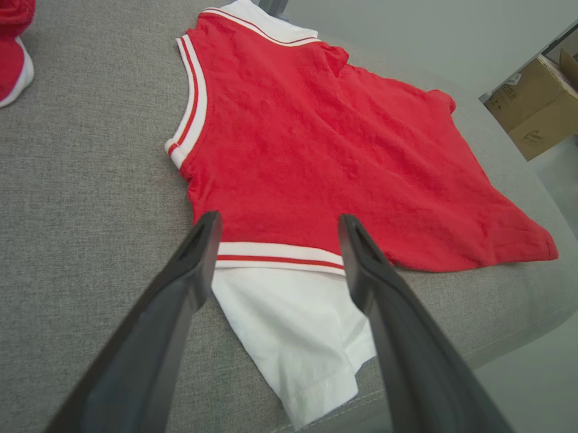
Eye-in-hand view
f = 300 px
[INFO] the red T-shirt at (320,151) range from camera: 10.2in
[INFO] the cardboard box at (548,105) z distance from camera: 37.8in
[INFO] point (422,196) observed depth: 11.6in
[INFO] lens-to-point (242,74) distance: 10.6in
[INFO] depth at point (4,65): 6.2in
